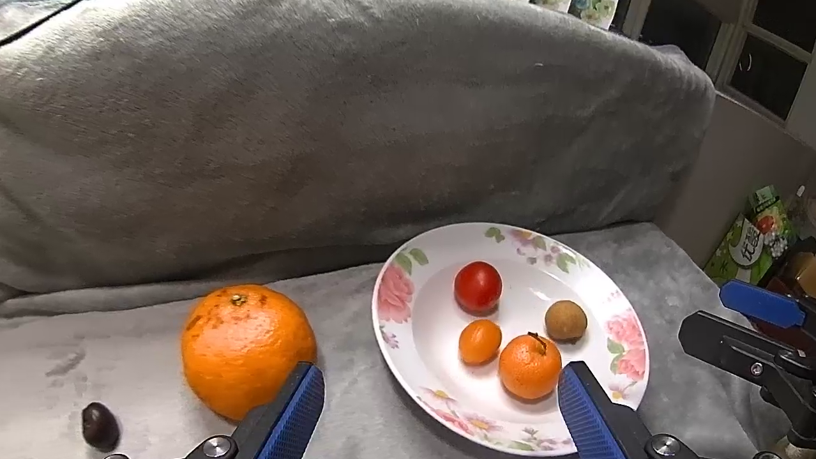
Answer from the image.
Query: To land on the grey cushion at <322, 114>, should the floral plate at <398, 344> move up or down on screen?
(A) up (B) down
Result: A
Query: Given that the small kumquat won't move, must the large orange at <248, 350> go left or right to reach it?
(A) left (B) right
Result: B
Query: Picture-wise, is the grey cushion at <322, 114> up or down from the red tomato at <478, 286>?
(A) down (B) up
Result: B
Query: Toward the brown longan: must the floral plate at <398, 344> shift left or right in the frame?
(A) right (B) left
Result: A
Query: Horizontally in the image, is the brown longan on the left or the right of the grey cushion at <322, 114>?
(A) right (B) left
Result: A
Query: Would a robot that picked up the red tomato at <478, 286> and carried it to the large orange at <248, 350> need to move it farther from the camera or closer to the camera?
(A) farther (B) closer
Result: B
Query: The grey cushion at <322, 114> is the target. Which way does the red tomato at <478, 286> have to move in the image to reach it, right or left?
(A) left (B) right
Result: A
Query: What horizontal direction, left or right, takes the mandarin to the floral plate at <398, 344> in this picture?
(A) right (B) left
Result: B
